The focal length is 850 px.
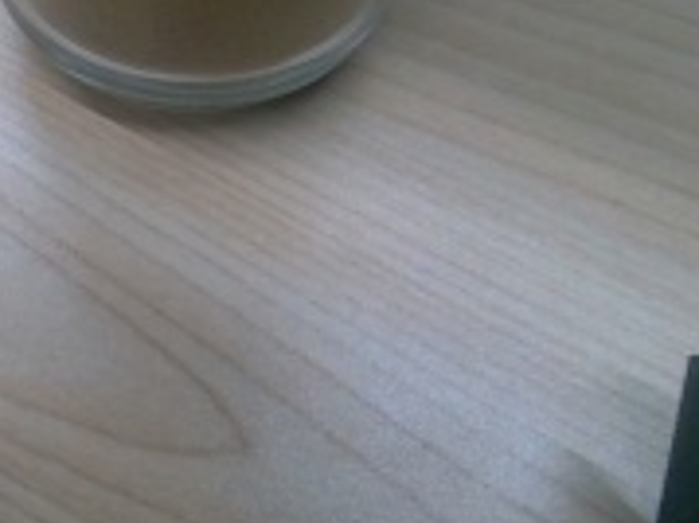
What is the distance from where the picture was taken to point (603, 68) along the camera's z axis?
10.5cm

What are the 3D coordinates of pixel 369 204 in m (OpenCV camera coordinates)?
(0.002, -0.006, 0.090)

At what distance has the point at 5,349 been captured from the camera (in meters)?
0.07

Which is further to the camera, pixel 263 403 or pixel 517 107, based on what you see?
pixel 517 107

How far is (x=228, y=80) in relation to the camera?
86 mm

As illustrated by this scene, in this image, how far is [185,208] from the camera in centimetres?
8.5

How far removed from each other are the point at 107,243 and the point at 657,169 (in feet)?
0.19

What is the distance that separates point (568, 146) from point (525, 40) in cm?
1.5

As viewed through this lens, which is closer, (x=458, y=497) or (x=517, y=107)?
(x=458, y=497)

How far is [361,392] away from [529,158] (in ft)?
0.11

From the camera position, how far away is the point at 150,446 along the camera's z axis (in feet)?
0.24

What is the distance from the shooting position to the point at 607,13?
0.361 feet

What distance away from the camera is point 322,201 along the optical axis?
8.9 centimetres

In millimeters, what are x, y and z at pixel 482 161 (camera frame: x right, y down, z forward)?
(13, -10, 95)

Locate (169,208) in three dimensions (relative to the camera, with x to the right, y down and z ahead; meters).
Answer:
(-0.018, -0.005, 0.085)

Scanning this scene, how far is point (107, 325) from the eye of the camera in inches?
3.04

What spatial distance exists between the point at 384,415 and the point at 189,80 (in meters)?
0.04

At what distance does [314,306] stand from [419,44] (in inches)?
1.46

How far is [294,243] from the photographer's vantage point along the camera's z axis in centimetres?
8.5

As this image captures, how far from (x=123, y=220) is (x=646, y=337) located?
51mm
